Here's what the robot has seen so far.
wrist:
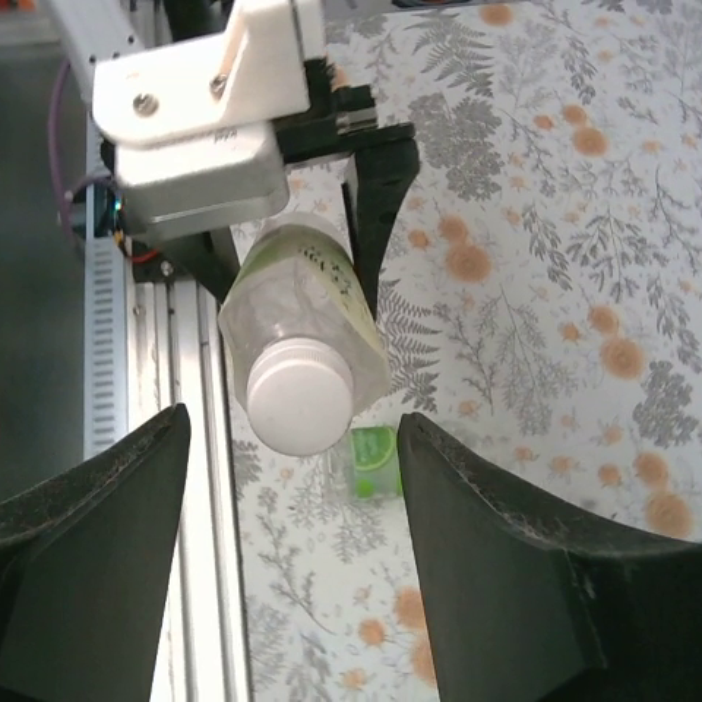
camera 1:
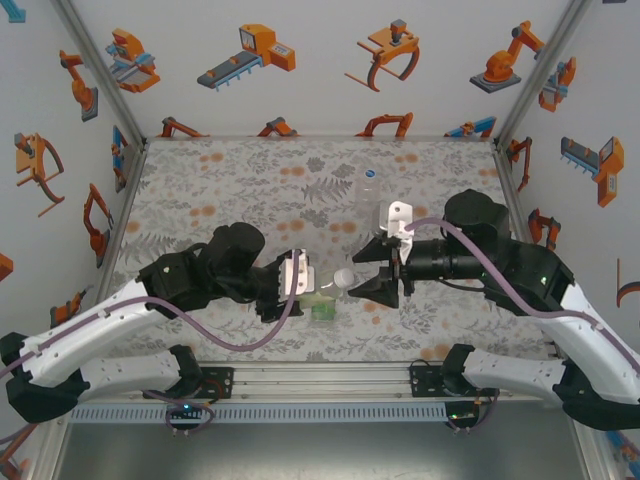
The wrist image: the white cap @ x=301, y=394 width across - 0.028 metres
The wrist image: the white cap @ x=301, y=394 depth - 0.152 metres
